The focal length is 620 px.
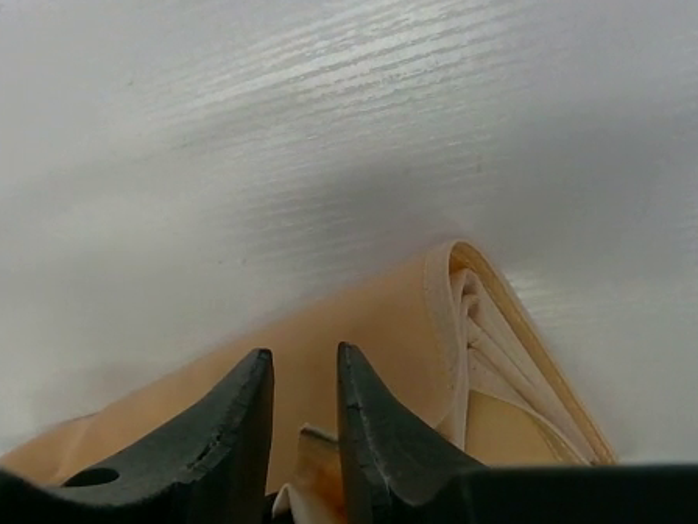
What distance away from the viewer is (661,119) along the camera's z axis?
155 mm

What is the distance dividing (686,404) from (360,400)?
12.0 cm

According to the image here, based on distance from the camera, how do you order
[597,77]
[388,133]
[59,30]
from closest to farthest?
1. [597,77]
2. [388,133]
3. [59,30]

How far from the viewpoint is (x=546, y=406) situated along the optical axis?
0.184 meters

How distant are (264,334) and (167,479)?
14.7 cm

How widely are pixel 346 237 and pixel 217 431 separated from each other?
112 millimetres

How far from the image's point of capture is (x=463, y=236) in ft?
0.600

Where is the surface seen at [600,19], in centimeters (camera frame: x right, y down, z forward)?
(6.1, -5.8, 15.2)

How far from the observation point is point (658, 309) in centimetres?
17.1

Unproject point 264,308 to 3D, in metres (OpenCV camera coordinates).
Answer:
(-0.030, 0.016, 0.217)

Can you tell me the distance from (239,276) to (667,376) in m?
0.138

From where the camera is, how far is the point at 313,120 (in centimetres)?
18.6

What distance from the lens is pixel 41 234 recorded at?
242mm

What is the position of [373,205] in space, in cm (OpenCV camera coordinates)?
(0.7, -1.7, 18.9)

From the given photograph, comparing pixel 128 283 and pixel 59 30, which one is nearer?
pixel 59 30

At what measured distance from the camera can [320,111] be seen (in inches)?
7.26

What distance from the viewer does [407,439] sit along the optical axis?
0.292ft

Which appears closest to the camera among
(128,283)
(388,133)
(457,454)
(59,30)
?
(457,454)

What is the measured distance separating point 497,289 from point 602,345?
0.112 ft

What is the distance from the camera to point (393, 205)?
7.36 inches

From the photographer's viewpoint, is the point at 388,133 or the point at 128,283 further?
the point at 128,283

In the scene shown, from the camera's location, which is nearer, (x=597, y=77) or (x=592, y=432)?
(x=597, y=77)

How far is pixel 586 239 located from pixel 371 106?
7.1 cm
